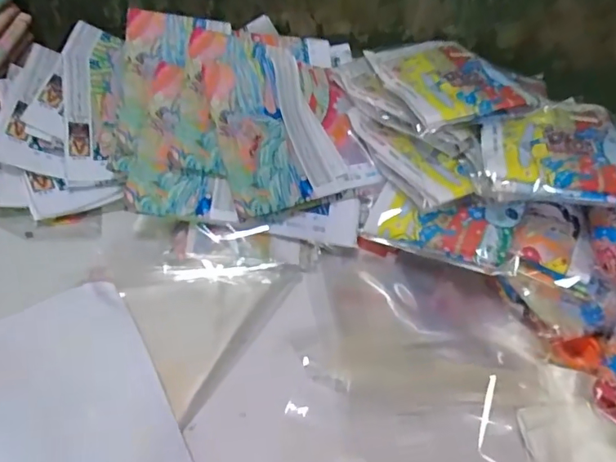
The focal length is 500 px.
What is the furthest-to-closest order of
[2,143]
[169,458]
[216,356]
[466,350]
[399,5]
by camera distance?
[399,5]
[2,143]
[466,350]
[216,356]
[169,458]

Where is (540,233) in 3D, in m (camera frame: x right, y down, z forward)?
(0.418, 0.005, 0.902)

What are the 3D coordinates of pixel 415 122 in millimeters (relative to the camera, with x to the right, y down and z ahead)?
(200, -202, 937)

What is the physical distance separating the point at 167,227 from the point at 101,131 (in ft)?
0.973

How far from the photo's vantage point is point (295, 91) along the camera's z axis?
103.2 cm

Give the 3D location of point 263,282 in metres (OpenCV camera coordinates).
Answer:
(-0.078, 0.091, 0.884)

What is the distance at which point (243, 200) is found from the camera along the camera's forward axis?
91.3 centimetres

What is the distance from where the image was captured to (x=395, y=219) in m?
0.933

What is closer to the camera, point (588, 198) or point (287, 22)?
point (588, 198)

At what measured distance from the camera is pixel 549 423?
27.51 inches

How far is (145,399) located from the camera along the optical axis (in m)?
0.718

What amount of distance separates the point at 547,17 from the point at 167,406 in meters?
1.195

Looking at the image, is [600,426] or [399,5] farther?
[399,5]

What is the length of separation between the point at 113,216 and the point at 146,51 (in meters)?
0.354

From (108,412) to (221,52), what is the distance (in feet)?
2.308

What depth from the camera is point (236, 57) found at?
1028 mm

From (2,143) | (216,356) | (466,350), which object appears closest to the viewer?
(216,356)

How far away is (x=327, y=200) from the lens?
0.967 meters

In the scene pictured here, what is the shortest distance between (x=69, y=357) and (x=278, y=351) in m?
0.309

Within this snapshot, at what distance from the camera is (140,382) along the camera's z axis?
737 millimetres

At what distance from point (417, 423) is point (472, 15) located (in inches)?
38.13

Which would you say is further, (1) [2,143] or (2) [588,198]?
(1) [2,143]

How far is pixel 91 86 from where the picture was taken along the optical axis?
1108mm
